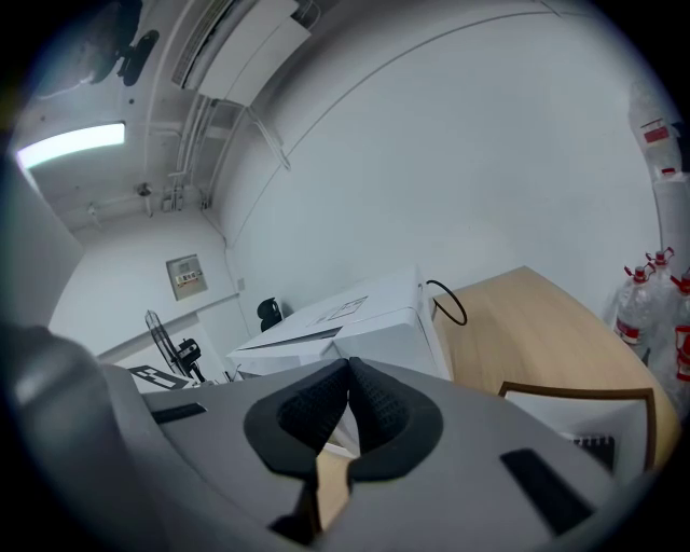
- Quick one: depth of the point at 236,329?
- 2.173m.
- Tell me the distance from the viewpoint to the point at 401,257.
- 0.984m.
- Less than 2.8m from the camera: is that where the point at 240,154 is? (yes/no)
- Yes.
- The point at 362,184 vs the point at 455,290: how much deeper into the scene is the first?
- 0.134m.
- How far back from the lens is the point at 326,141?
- 1.008m.
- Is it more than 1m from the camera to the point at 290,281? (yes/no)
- Yes.
